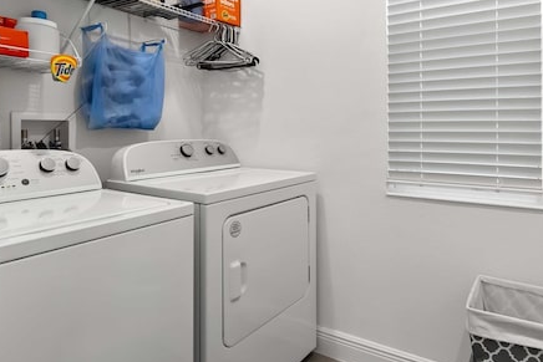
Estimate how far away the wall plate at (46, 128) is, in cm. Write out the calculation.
Opposite edges: (10, 130), (75, 131)
Real size ≈ 27.6 cm
Size in the image = sqrt((75 - 10)^2 + (131 - 130)^2) = 65 px
Focal length ≈ 390 px
Depth = focal length * real size / size in the image = 390 * 27.6 / 65 = 165.6 cm
